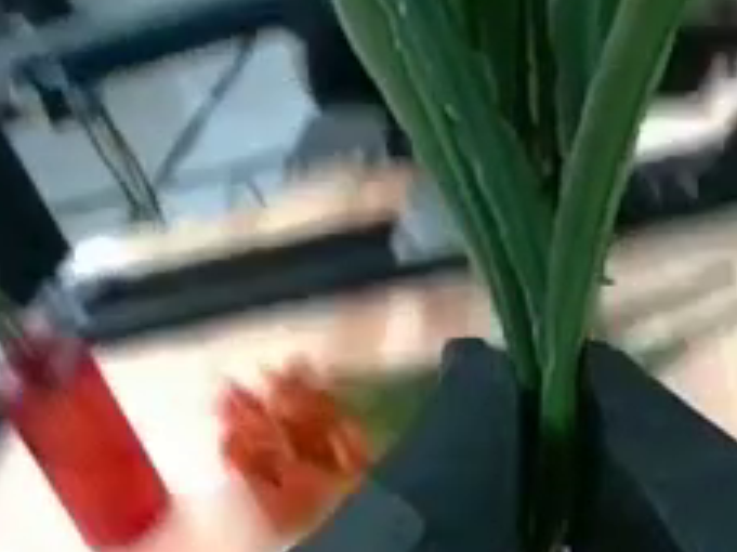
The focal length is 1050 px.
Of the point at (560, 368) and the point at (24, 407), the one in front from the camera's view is the point at (560, 368).
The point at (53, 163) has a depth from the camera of 133.6 inches.
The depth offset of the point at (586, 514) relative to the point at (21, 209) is -61.2 inches.
